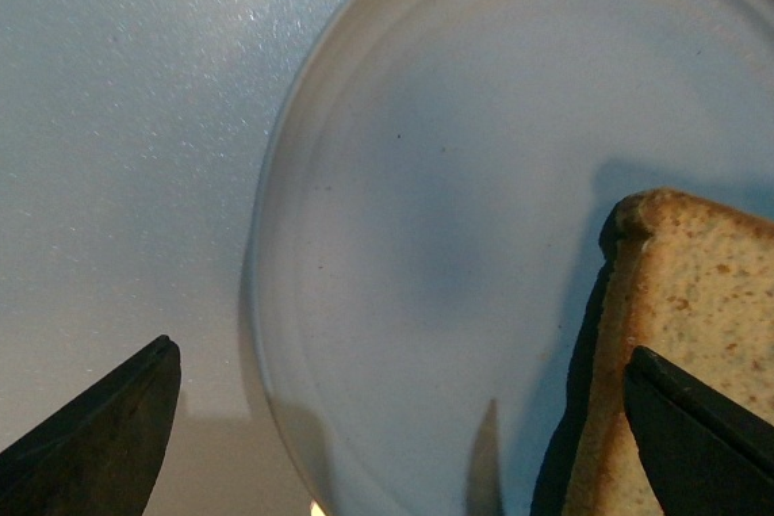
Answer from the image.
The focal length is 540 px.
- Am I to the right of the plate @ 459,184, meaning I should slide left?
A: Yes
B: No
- B: No
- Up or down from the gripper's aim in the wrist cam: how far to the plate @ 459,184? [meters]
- up: 0.011 m
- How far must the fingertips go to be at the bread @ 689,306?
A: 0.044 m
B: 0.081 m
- B: 0.081 m
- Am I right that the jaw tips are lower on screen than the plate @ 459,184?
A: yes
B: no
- A: yes
